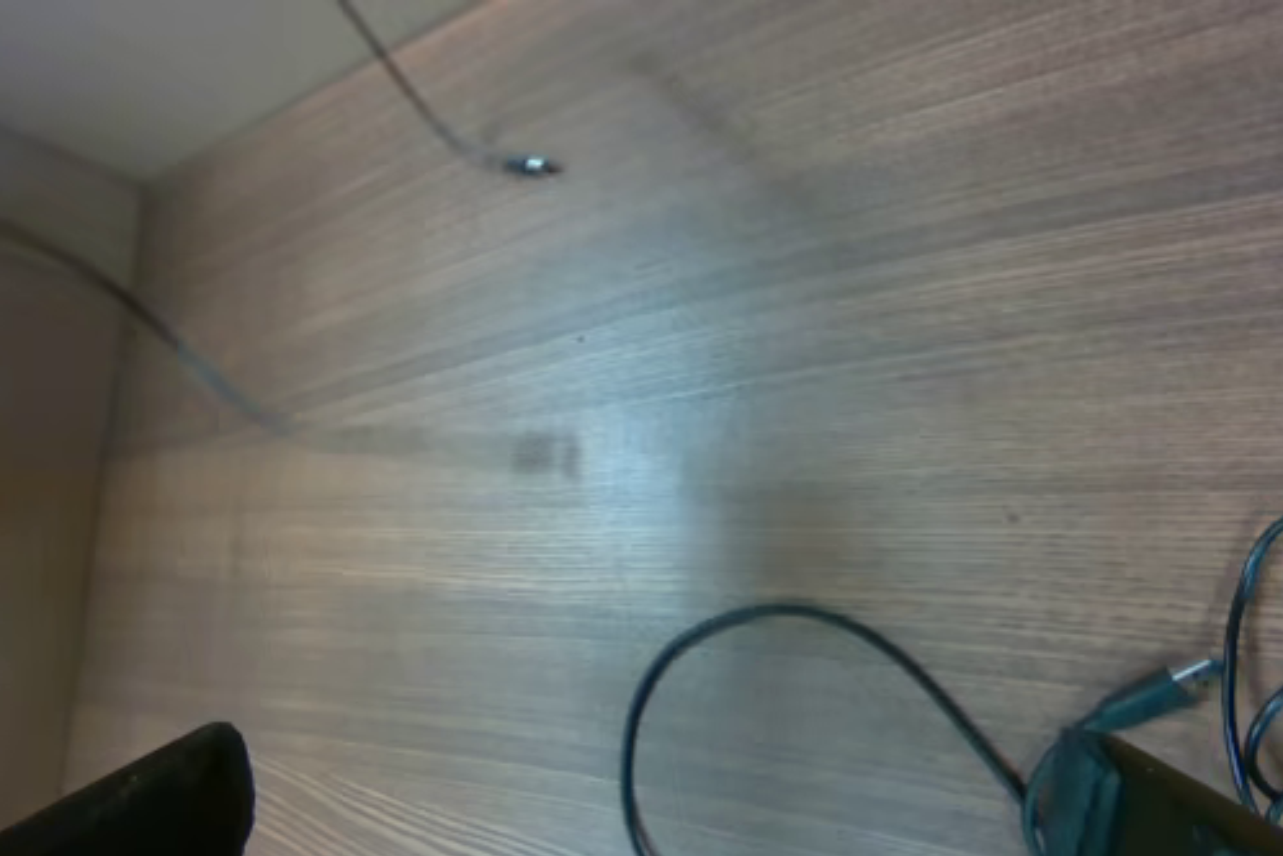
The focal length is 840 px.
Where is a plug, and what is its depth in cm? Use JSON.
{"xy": [1168, 692], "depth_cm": 27.1}
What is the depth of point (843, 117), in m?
0.376
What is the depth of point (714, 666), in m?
0.374
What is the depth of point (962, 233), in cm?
33.7
